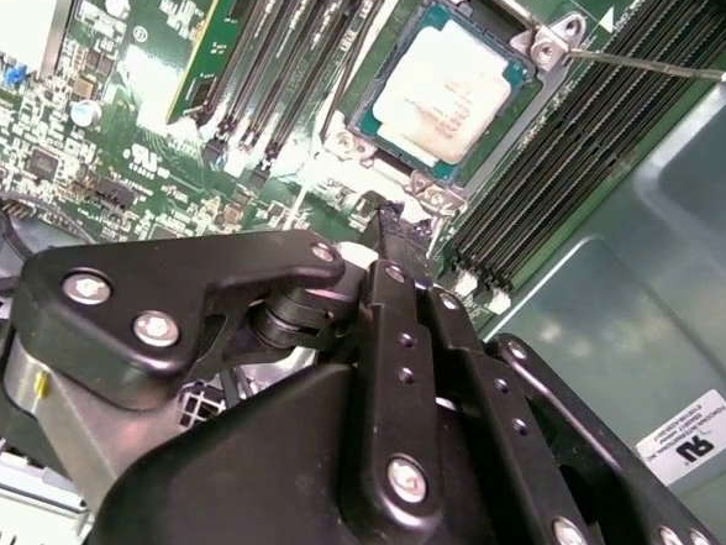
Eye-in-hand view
distance camera the surface at (461, 304)
Answer: 0.132 m
Length of the straight line joining the surface at (317, 426) and the surface at (542, 67)?
Answer: 0.169 m
Camera distance of the surface at (542, 67)?
Answer: 0.186 m
How far from the camera would you say the surface at (453, 491) is?
Answer: 0.075 m
For the log: distance between the surface at (179, 339) and the surface at (461, 304)?
Answer: 0.081 m
distance from camera to the surface at (458, 457)?
Answer: 0.082 m
What distance separates the surface at (179, 339) from the camera?
Answer: 0.071 m
